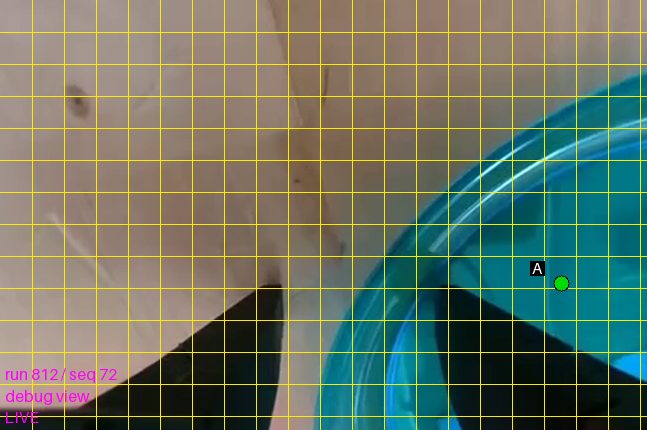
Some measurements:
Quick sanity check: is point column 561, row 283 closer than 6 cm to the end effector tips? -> yes
